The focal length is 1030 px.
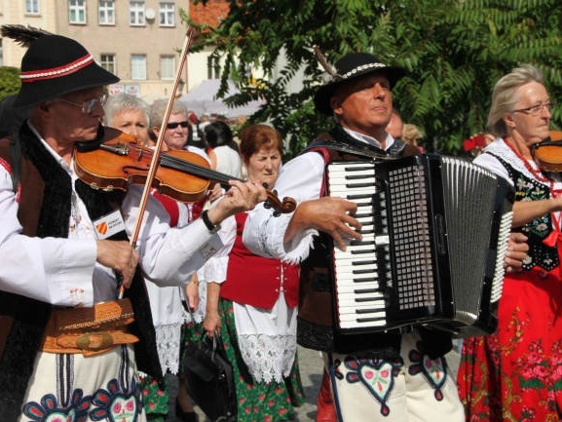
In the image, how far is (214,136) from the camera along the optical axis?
1001cm

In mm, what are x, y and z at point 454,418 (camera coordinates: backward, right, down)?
(-4379, 737, 882)

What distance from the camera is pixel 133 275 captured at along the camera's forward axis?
12.1ft

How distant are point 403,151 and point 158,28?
174 ft

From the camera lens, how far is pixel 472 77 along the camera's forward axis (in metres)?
8.05

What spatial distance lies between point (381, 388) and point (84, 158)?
157 centimetres

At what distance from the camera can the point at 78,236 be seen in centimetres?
365

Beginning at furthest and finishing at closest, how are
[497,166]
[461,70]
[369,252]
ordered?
[461,70]
[497,166]
[369,252]

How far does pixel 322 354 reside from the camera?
14.7ft

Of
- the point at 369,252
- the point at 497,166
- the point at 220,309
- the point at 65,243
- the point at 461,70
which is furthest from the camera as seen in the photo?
the point at 461,70

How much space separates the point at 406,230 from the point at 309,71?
4.30 m

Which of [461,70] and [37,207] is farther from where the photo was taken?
[461,70]

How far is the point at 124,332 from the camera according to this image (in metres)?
3.76

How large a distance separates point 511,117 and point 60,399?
10.2ft

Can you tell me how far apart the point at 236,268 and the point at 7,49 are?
48.8m

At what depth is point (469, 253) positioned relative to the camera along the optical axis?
428cm

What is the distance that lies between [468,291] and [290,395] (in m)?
3.21

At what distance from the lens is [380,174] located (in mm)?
4111

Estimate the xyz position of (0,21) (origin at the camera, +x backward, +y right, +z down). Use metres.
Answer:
(-52.96, -14.46, -9.74)

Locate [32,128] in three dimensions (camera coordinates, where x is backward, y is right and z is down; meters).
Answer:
(-3.70, -0.89, -0.30)

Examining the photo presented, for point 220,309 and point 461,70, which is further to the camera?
point 461,70

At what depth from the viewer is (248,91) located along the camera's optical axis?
831 centimetres

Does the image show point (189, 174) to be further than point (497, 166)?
No
